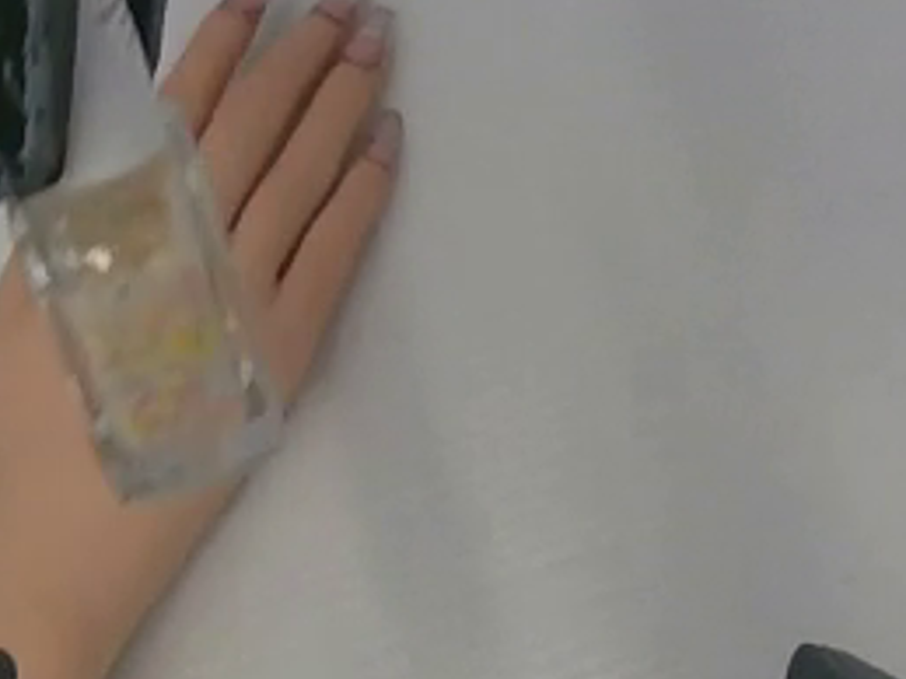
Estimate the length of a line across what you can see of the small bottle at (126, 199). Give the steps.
True span ≈ 2.0 cm
Endpoints: (17, 236), (203, 174)
Span in pixels = √((203 - 17)² + (236 - 174)²) = 196 px
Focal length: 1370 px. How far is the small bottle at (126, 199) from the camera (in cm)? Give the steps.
Distance from the camera = focal length · true span / span in pixels = 1370 · 2.0 / 196 = 14.0 cm
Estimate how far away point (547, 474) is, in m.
0.338
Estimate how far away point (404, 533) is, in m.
0.341
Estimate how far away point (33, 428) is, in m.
0.327
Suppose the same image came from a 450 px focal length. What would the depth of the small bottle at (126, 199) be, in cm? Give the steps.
Distance from the camera = focal length · true span / span in pixels = 450 · 2.0 / 196 = 4.6 cm
